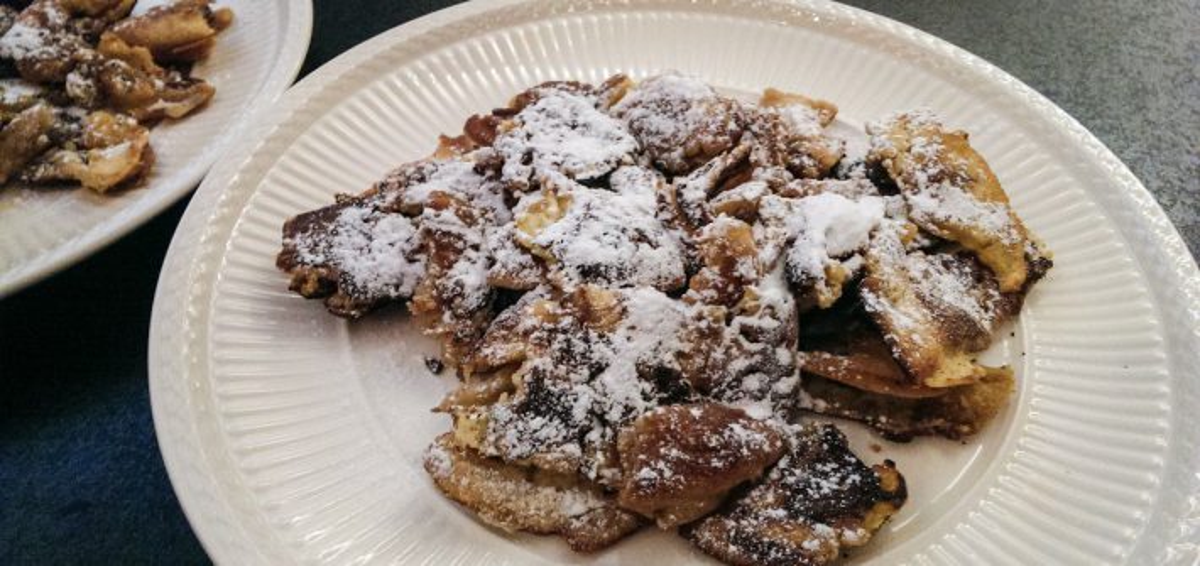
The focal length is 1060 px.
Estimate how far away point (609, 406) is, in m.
0.258
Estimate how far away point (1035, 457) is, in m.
0.276
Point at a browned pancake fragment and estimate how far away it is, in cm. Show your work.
Pixel: (528, 497)
Endpoints: (425, 462), (629, 533)
Size in the image = √((629 − 425)² + (533 − 462)²) = 216 px
True size ≈ 5.3 cm
Distance from the camera = focal length × true size / size in the image = 1060 × 5.3 / 216 = 26.0 cm
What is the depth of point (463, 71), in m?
0.381
